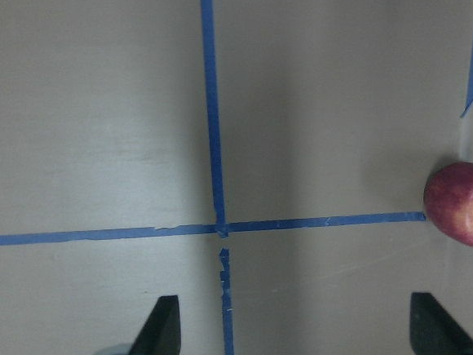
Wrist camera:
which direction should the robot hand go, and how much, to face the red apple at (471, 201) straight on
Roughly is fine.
0.16 m right, then 0.01 m up
